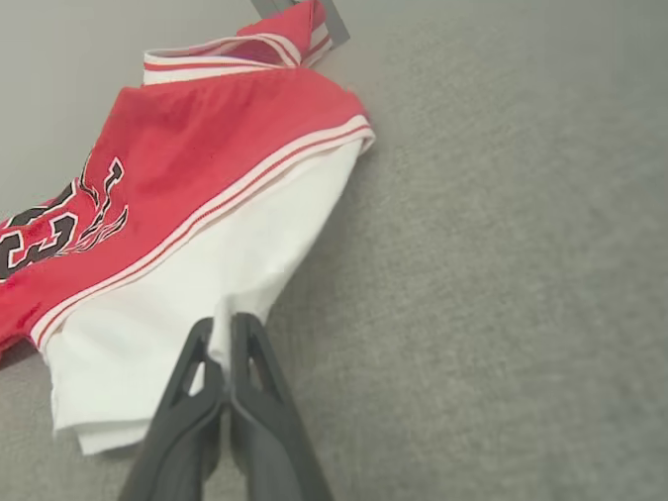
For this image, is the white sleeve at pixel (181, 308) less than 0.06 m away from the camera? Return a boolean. False
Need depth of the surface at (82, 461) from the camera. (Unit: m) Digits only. 0.147
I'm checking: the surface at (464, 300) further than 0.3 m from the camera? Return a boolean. False
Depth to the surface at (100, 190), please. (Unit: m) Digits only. 0.266
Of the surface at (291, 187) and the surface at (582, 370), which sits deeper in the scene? surface at (291, 187)
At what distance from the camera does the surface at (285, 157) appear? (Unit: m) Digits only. 0.185
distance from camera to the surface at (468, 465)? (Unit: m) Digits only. 0.102
